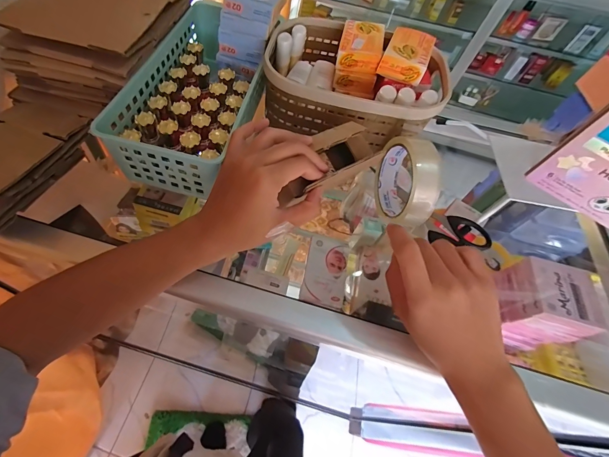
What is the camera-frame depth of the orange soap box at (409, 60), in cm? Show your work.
Edges: (415, 29), (397, 82)
Real span parallel to the image plane ≈ 6.9 cm
Apparent span = √((415 − 397)² + (82 − 29)²) = 56 px
Focal length ≈ 310 px
Depth = focal length × real span / apparent span = 310 × 6.9 / 56 = 38.2 cm
